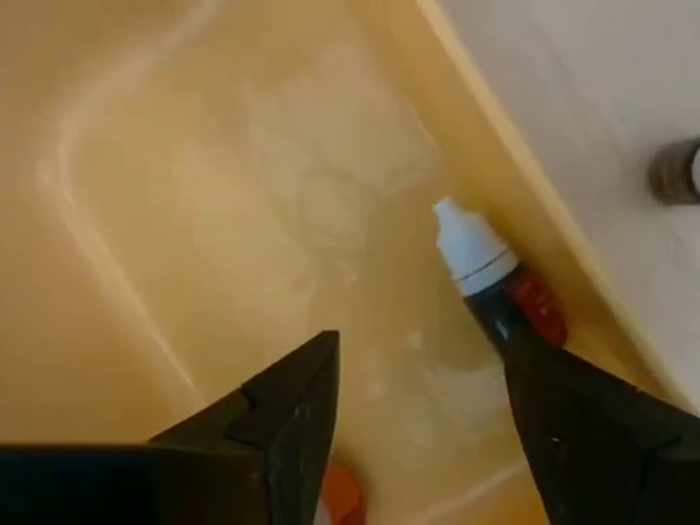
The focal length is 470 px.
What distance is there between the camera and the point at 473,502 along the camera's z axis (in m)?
0.136

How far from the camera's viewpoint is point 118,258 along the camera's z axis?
0.527 feet

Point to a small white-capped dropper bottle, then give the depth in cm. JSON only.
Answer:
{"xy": [481, 285], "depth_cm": 11.8}

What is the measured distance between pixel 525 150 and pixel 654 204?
0.124 ft

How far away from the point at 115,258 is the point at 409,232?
0.322 feet

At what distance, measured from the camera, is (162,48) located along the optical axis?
150mm

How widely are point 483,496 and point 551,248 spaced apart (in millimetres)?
75

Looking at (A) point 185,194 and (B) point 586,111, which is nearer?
(B) point 586,111

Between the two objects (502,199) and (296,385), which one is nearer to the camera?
(296,385)

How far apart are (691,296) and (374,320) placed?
0.288 ft

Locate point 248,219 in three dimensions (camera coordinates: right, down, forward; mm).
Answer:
(-30, -13, 145)

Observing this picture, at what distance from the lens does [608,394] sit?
0.069 meters

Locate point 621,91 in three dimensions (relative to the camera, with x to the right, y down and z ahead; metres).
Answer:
(0.072, -0.046, 0.120)

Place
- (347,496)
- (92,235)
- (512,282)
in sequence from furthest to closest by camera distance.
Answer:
(92,235), (347,496), (512,282)

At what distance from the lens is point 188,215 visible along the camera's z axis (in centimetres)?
15.0

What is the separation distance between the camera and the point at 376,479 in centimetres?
14.3

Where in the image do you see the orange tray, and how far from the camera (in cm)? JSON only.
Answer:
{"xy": [164, 219], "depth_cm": 15.3}

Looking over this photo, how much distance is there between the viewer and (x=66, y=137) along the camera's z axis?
0.162m

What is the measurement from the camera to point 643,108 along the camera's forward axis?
0.392 feet
